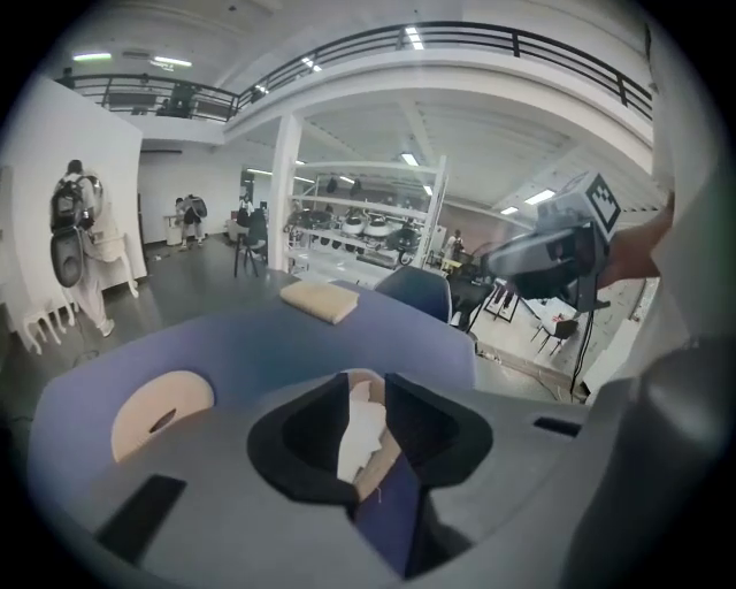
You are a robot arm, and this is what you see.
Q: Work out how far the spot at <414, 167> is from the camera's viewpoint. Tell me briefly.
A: The spot at <414, 167> has a depth from the camera of 1.388 m.
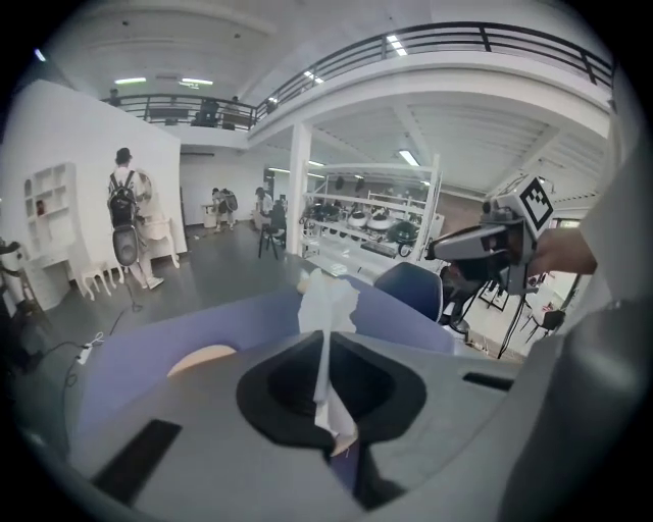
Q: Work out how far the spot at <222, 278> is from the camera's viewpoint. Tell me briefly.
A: The spot at <222, 278> has a depth from the camera of 1.938 m.
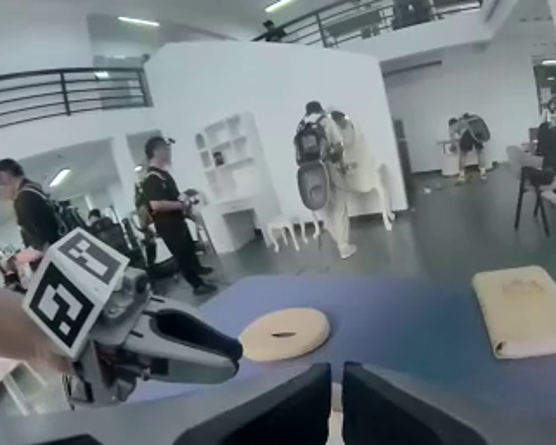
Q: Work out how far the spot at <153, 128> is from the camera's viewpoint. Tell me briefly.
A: The spot at <153, 128> has a depth from the camera of 4.536 m.
